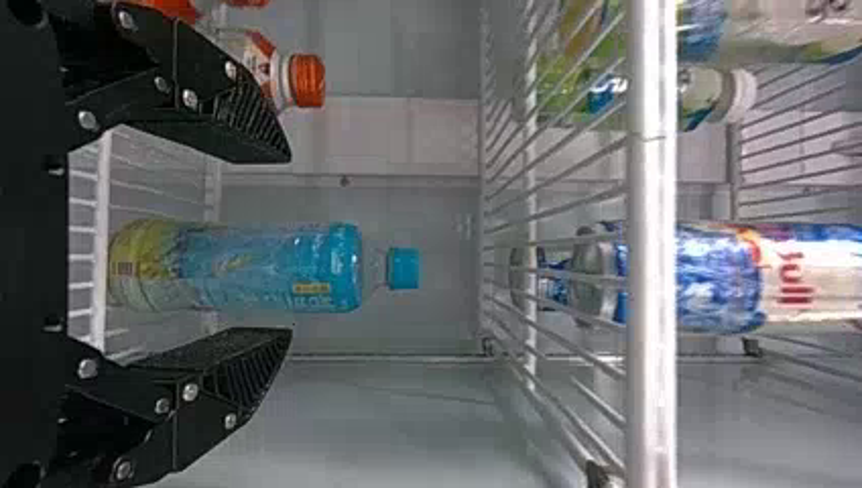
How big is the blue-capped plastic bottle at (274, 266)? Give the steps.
Physical span ~ 20.6 cm
Opposite edges: (111, 264), (419, 268)
Span in the image = sqrt((419 - 111)**2 + (268 - 264)**2) = 308 px
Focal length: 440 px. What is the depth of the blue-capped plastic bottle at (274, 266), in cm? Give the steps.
Distance = focal length * physical span / span in the image = 440 * 20.6 / 308 = 29.4 cm
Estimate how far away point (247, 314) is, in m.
0.455
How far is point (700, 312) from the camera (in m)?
0.184
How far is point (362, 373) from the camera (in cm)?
39.6
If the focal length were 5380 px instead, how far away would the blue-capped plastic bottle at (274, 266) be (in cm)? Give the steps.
Distance = focal length * physical span / span in the image = 5380 * 20.6 / 308 = 359.8 cm
